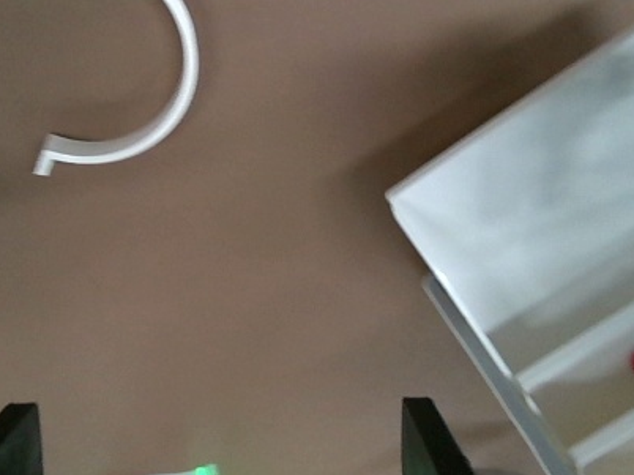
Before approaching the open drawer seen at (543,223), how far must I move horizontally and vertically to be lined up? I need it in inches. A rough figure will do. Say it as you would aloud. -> Nine inches right, zero inches up
